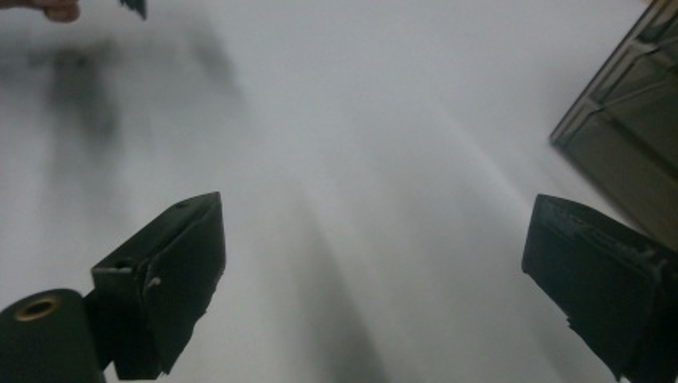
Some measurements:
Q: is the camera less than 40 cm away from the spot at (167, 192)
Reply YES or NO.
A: YES
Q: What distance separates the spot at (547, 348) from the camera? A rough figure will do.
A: about 15 cm
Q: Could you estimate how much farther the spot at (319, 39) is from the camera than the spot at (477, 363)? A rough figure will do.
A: about 12 cm
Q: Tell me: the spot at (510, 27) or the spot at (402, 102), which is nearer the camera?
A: the spot at (402, 102)
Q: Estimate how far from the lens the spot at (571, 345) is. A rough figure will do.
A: about 15 cm
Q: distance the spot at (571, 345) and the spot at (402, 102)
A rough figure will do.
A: about 16 cm
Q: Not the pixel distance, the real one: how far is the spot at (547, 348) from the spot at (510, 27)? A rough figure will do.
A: about 23 cm
